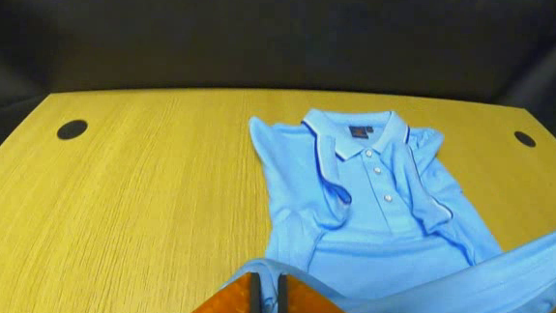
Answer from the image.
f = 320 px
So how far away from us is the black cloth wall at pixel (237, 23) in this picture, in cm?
~42.5 cm
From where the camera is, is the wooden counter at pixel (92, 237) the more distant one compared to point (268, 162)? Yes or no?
no
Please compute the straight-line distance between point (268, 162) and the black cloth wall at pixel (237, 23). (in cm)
~25.3 cm
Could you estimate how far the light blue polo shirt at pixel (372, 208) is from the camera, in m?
~0.319 m
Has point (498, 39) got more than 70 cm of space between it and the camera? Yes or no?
no
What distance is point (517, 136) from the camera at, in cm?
~47.0 cm
